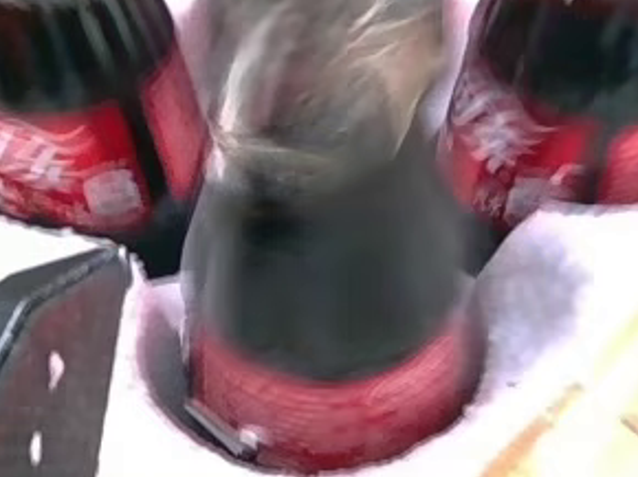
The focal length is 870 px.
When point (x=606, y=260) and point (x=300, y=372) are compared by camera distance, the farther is point (x=606, y=260).
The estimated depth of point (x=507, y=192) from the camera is 18.9 cm.
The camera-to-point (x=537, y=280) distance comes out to 17.1 cm.
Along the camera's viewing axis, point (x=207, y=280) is 13.1 cm out.
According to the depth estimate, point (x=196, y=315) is 14.7 cm from the camera.
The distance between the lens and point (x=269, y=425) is 14.9 cm.
